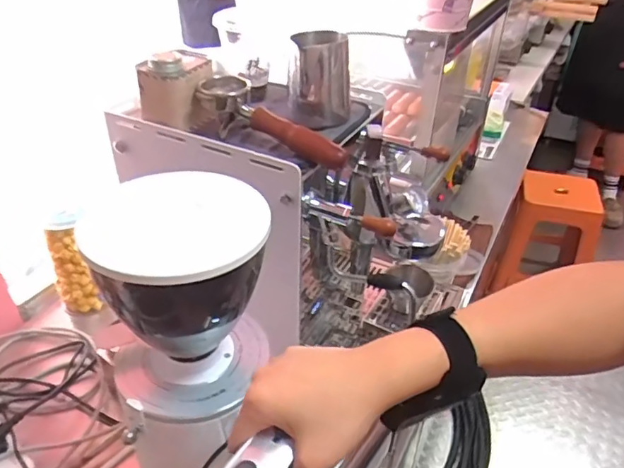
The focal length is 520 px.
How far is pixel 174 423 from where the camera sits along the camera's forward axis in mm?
504

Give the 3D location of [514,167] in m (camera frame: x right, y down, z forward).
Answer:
(0.601, -0.198, 1.571)

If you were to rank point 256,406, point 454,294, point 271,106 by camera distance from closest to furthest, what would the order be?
point 256,406 → point 271,106 → point 454,294

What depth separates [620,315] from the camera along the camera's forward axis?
37.5 centimetres

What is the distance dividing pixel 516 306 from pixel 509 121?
1.42 meters

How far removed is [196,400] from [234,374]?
0.05 meters

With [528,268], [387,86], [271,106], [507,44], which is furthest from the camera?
[528,268]

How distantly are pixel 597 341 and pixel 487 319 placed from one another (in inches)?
3.12

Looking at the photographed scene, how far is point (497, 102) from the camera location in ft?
5.24

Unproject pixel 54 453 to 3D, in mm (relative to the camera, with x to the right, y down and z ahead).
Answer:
(-362, 309, 726)

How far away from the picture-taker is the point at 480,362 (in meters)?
0.37

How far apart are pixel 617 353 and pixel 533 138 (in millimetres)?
1484

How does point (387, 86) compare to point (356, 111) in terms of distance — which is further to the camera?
point (387, 86)

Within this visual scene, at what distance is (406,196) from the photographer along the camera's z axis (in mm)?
684

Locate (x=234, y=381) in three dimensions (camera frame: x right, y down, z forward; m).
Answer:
(-0.080, 0.151, 0.534)

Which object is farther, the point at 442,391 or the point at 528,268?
the point at 528,268

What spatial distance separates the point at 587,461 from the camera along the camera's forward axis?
1561 mm

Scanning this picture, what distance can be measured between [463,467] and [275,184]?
4.163 feet

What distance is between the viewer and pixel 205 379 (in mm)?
542

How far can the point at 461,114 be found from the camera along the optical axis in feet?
4.39

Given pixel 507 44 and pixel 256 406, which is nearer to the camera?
pixel 256 406

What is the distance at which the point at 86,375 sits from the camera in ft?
2.79

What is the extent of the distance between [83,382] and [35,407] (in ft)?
0.25
